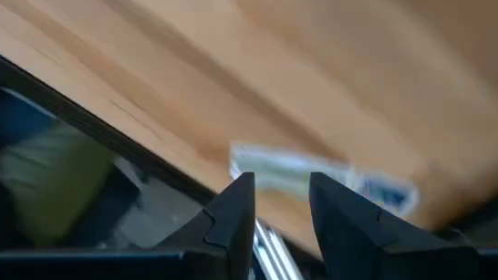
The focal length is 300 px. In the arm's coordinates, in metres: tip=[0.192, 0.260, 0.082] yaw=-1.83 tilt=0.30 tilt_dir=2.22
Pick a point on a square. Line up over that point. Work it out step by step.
Square: at (385, 191)
Where the gripper would land: (301, 81)
Gap right in the image ≈ 0.071 m
Gap up in the image ≈ -0.084 m
Image right, in the arm's axes = (cos(yaw), sin(yaw)) = (cos(-1.83), sin(-1.83)) = (-0.256, -0.967)
Image up, in the arm's axes = (-sin(yaw), cos(yaw)) = (0.967, -0.256)
Move = gap right × image right + gap up × image up = 0.071 × (-0.256, -0.967) + (-0.084) × (0.967, -0.256) = (-0.099, -0.047) m
Goal = tip + move = (0.192, 0.260) + (-0.099, -0.047) = (0.093, 0.213) m
Length of the move = √((-0.099)² + (-0.047)²) = 0.110 m
Lined up already (within 0.02 m)? 0.110 ≥ 0.02, so no
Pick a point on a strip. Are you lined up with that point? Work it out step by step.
Strip: at (279, 169)
Where the gripper would land: (301, 81)
Gap right in the image ≈ -0.010 m
Gap up in the image ≈ -0.073 m
Image right, in the arm's axes = (cos(yaw), sin(yaw)) = (cos(-1.83), sin(-1.83)) = (-0.256, -0.967)
Image up, in the arm's axes = (-sin(yaw), cos(yaw)) = (0.967, -0.256)
Move = gap right × image right + gap up × image up = -0.010 × (-0.256, -0.967) + (-0.073) × (0.967, -0.256) = (-0.068, 0.028) m
Goal = tip + move = (0.192, 0.260) + (-0.068, 0.028) = (0.124, 0.288) m
Length of the move = √((-0.068)² + 0.028²) = 0.074 m
Lined up (within 0.02 m)? 0.074 ≥ 0.02, so no
